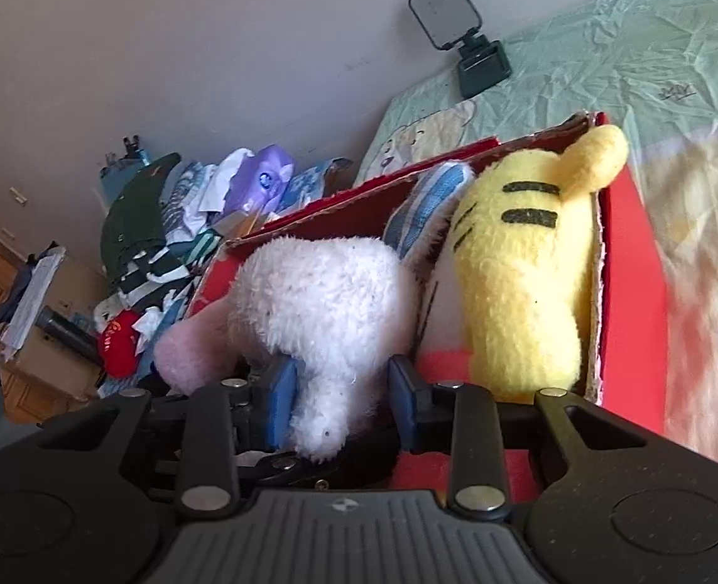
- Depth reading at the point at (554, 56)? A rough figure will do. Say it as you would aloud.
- Forty-three centimetres.
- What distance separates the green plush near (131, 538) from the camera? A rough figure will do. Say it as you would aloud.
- Not in this picture.
